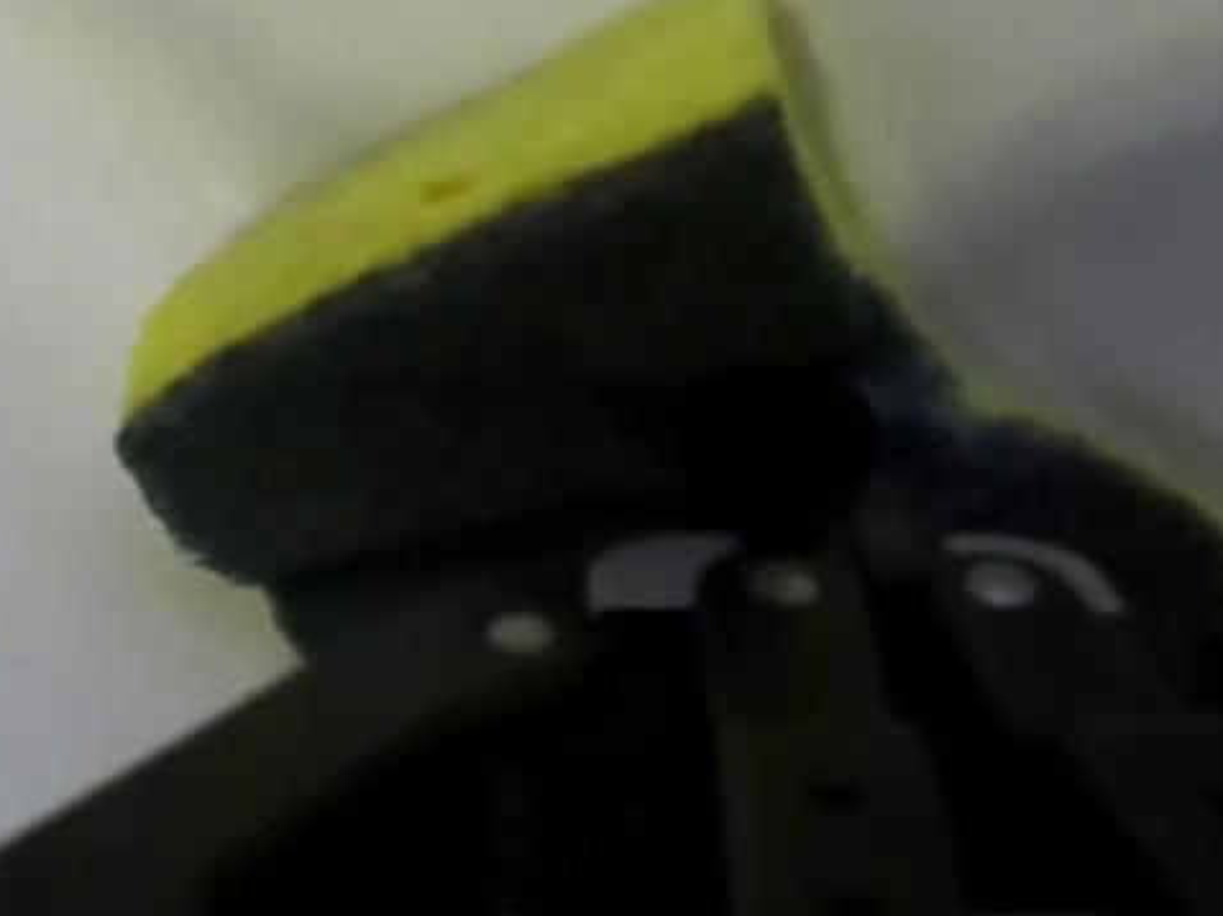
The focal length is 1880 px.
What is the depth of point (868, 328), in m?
0.150
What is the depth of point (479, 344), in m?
0.152
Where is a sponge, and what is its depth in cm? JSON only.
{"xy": [482, 346], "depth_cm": 15.2}
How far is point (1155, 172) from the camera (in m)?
0.148
